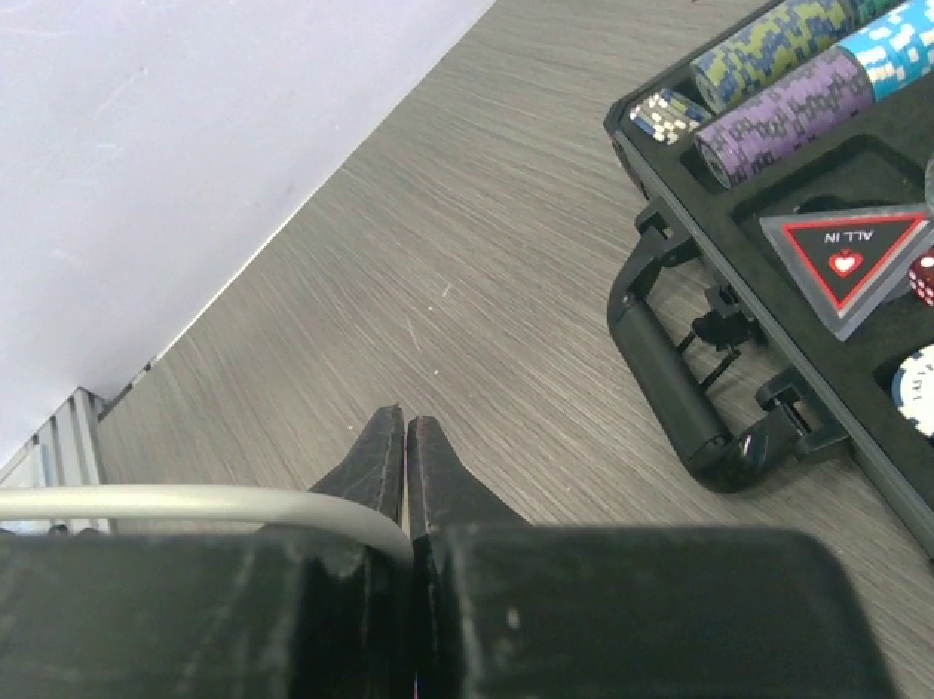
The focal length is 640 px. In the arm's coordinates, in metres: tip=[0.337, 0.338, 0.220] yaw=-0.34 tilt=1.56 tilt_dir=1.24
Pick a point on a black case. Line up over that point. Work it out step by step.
Black case: at (859, 165)
Spot straight below the gripper: (643, 634)
Gap right in the picture ≈ 0.153 m
Gap up in the picture ≈ 0.171 m
Picture right, in the arm's axes = (cos(yaw), sin(yaw)) = (cos(-0.34), sin(-0.34)) = (0.943, -0.333)
Picture up, in the arm's axes = (-sin(yaw), cos(yaw)) = (0.333, 0.943)
Move = gap right * picture right + gap up * picture up = 0.153 * (0.943, -0.333) + 0.171 * (0.333, 0.943) = (0.201, 0.110) m
Target = tip + move = (0.337, 0.338) + (0.201, 0.110) = (0.538, 0.448) m
Distance to move = sqrt(0.201^2 + 0.110^2) = 0.229 m
Lined up to begin with (within 0.02 m)? 0.229 >= 0.02, so no
